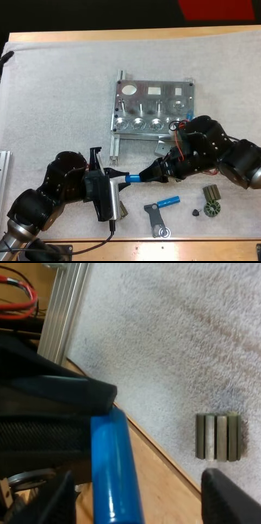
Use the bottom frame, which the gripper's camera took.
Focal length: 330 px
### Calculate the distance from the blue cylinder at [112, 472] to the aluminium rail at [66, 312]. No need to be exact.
46 cm

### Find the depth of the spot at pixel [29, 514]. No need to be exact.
9 cm

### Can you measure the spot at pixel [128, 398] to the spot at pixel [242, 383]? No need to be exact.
17 cm

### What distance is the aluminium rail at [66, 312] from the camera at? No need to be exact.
55 cm

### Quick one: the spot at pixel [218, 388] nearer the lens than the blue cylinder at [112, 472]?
no

